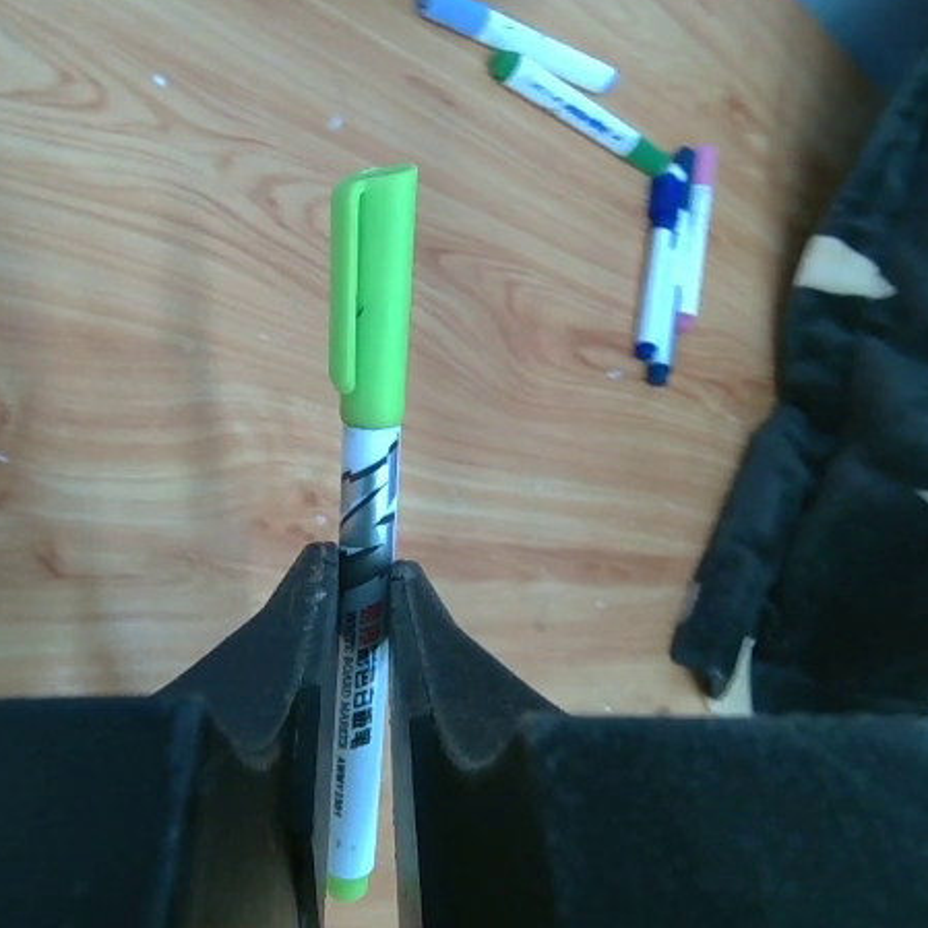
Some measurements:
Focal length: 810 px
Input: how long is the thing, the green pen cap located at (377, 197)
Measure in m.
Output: Around 0.039 meters long.
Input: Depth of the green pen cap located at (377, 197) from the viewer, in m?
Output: The camera is 0.119 meters from the green pen cap located at (377, 197).
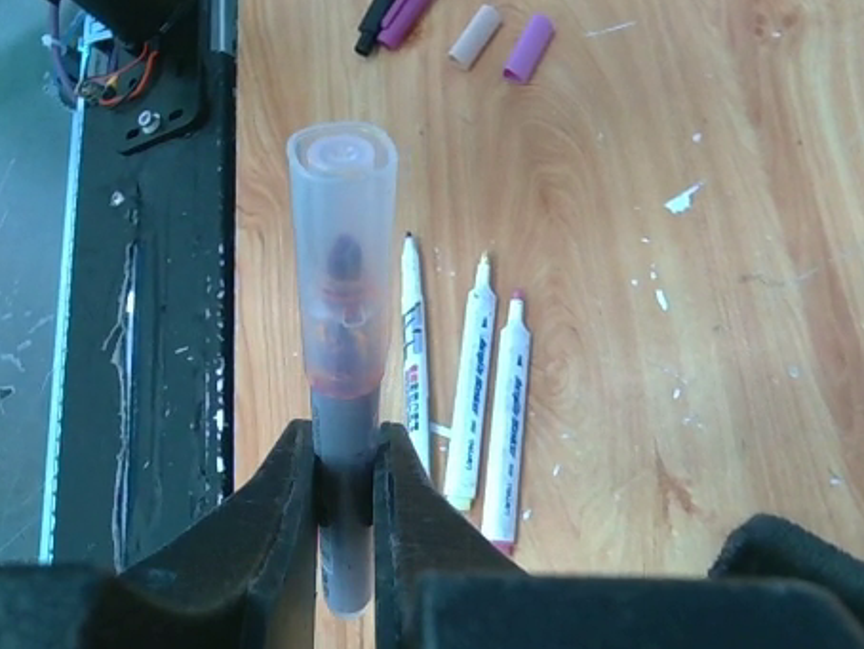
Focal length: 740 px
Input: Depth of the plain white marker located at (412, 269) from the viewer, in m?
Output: The camera is 0.343 meters from the plain white marker located at (412, 269).
